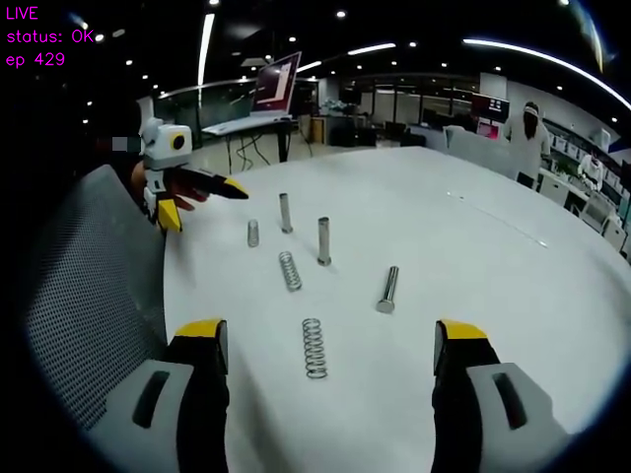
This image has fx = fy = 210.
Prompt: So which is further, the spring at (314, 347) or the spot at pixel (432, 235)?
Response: The spot at pixel (432, 235)

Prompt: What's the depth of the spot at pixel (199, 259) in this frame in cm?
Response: 25.8 cm

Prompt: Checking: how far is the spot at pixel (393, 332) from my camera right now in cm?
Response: 16.6 cm

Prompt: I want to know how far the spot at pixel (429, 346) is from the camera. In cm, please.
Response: 14.8 cm

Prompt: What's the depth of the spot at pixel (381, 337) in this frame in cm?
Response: 16.3 cm

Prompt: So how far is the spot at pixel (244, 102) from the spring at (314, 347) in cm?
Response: 546.5 cm

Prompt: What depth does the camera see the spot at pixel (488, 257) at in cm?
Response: 24.5 cm

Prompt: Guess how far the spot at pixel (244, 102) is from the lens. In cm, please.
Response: 409.8 cm

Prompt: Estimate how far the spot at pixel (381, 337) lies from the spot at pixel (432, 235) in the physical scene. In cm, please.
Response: 20.4 cm

